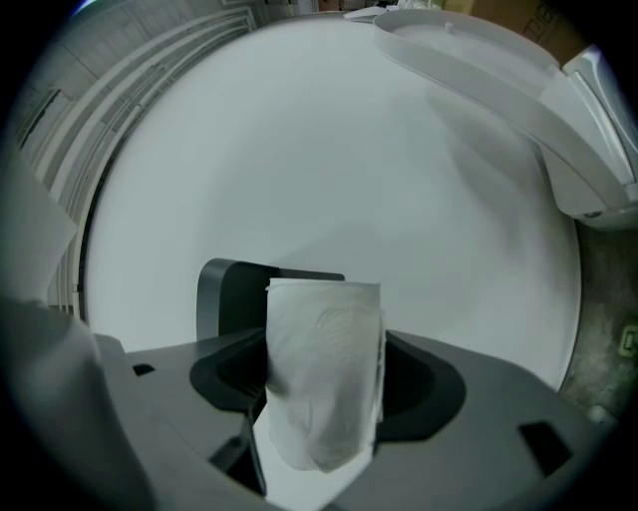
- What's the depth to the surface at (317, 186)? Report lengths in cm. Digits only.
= 17.7
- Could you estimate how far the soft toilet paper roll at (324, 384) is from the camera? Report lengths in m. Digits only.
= 0.060
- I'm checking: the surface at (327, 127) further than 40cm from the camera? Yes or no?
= No
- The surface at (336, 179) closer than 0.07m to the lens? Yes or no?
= No
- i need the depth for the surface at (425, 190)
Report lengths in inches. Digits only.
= 6.5
